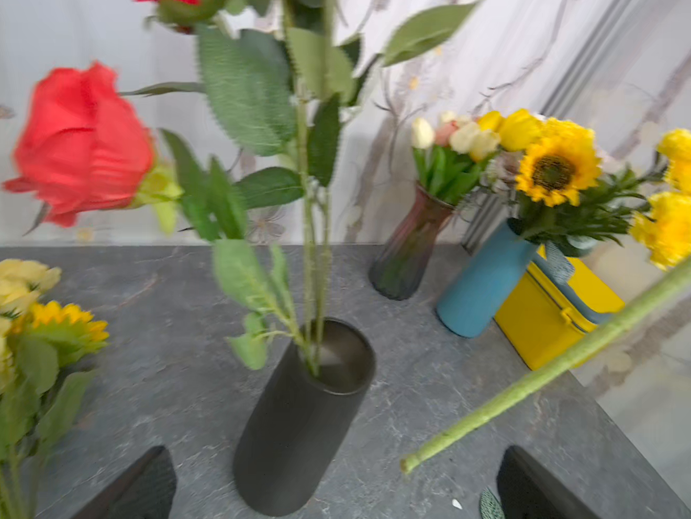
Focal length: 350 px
Query: Compute the distance between the fingertips and the black vase at (308, 408).
A. 25.0 centimeters
B. 11.8 centimeters
C. 17.1 centimeters
Result: C
